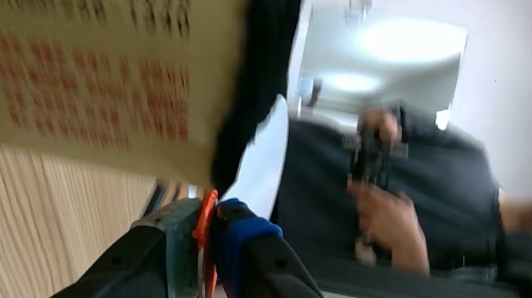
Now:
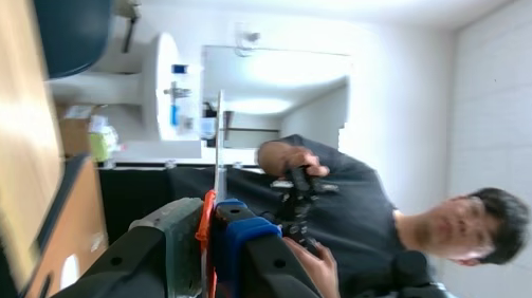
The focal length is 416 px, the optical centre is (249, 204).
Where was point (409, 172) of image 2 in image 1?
[510, 166]
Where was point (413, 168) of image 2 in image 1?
[515, 162]
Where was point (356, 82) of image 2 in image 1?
[468, 58]
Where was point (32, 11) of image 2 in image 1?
out of view
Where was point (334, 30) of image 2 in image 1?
[455, 1]
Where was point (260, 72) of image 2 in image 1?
[365, 39]
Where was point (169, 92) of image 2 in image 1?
hidden
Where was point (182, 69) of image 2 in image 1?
hidden
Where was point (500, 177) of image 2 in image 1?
out of view
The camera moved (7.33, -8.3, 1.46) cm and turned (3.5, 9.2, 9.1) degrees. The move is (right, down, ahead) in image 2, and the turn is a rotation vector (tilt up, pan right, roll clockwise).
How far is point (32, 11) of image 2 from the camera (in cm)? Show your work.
Match in image 1: out of view, so can't triangulate
Depth ≈ 44.6 cm
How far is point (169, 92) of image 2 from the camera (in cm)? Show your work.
Match in image 1: hidden, so can't triangulate
Depth ≈ 247.7 cm
